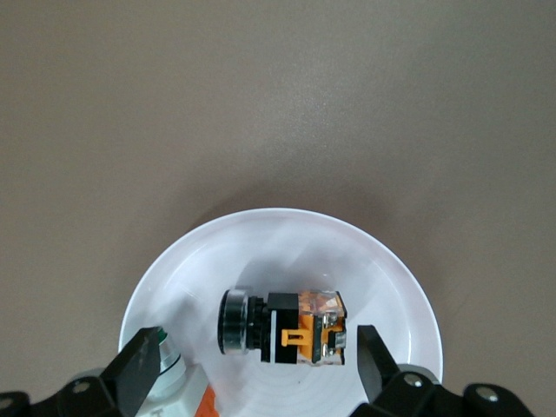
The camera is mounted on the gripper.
Give an estimate of the distance between the switch at (282, 326) and the spot at (375, 205). (in inches) Leave out the unit.
3.5
How far is the switch at (282, 326) from where the picture was taken (inches)? Leave out the unit.
6.9
What's the camera depth reading for the spot at (375, 205) (inches)? Leave out the unit.
8.0
Find the distance between the spot at (213, 162) and the camera. (in inches) Leave out the unit.
8.1
From where this photo was taken, how far away is the spot at (461, 366) (inches)? Leave out the unit.
8.3
Is the spot at (46, 289) less than 4 inches from the camera?
no
In this picture, how far from the camera is the spot at (67, 79) (inches)? Leave out the unit.
8.1
